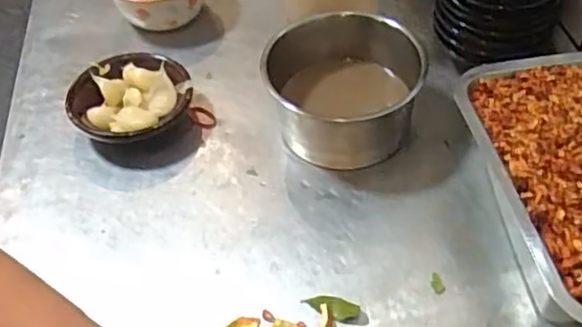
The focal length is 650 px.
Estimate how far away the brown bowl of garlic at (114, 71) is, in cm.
66.4
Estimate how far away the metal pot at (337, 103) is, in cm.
64.6
